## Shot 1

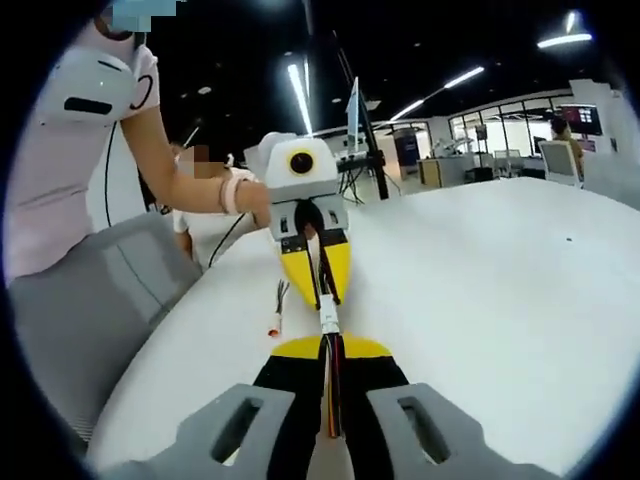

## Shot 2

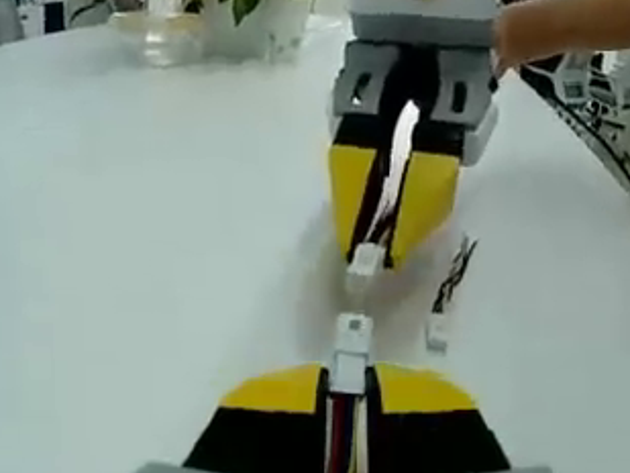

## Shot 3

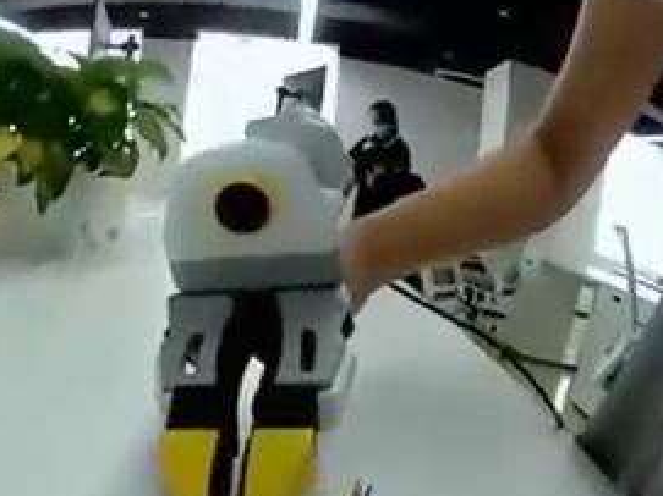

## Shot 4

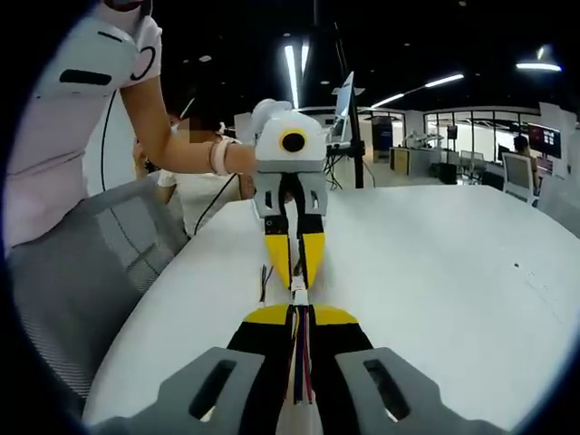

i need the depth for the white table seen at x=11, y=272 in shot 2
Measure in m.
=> 0.185
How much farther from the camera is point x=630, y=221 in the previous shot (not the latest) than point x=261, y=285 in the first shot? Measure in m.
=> 4.380
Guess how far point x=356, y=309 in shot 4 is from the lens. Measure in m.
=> 0.178
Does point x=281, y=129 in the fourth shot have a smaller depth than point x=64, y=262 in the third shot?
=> Yes
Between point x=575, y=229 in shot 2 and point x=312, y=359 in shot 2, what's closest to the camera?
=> point x=312, y=359 in shot 2
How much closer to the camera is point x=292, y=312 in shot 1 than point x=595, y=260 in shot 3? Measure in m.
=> 4.298
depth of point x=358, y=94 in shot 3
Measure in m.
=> 5.490
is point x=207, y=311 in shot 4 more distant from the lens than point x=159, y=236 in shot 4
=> No
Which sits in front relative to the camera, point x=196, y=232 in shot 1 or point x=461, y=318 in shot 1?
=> point x=461, y=318 in shot 1
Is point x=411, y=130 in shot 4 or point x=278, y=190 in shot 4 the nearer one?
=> point x=278, y=190 in shot 4
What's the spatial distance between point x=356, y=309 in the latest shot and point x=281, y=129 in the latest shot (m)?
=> 0.198
